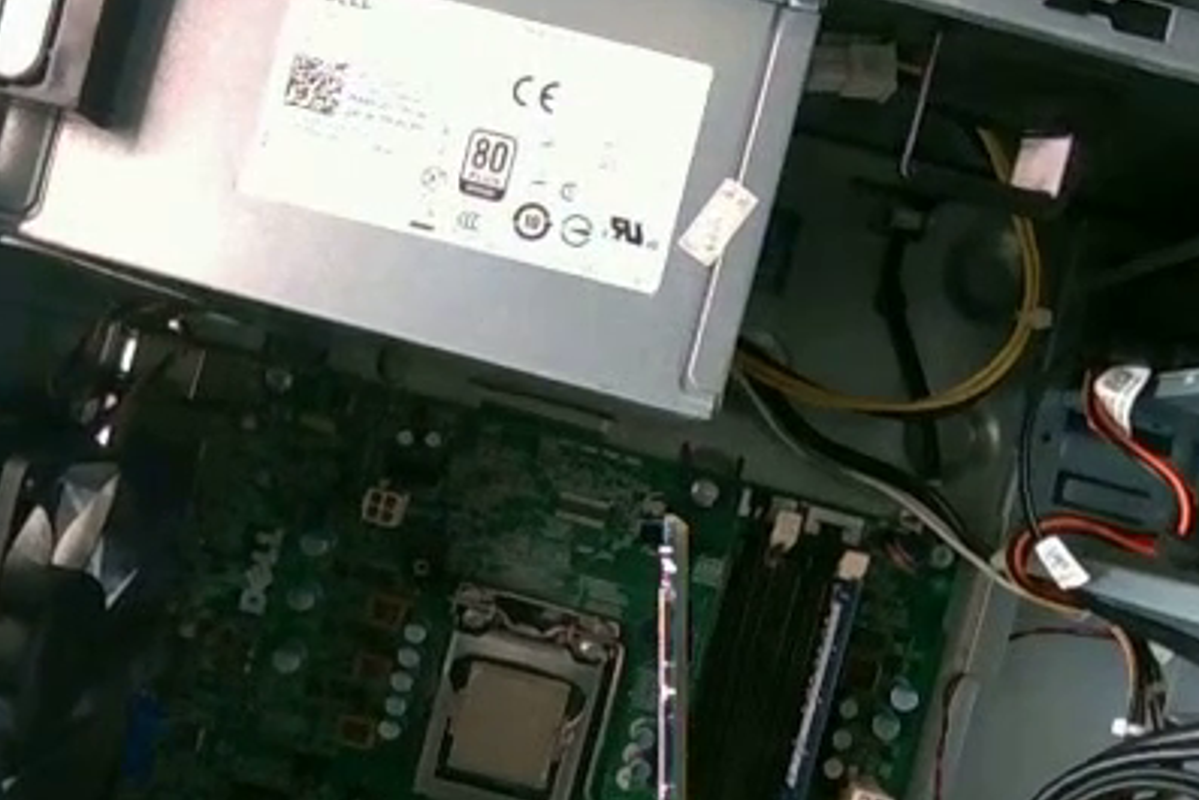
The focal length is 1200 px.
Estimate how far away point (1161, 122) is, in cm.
23.8
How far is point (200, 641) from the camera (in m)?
0.356
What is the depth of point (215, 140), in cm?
21.6
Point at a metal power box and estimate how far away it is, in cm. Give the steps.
Location: (445, 125)
Endpoints: (129, 45), (765, 215)
Apparent size = √((765 - 129)² + (215 - 45)²) = 658 px
Actual size ≈ 11.9 cm
Distance = focal length × actual size / apparent size = 1200 × 11.9 / 658 = 21.7 cm
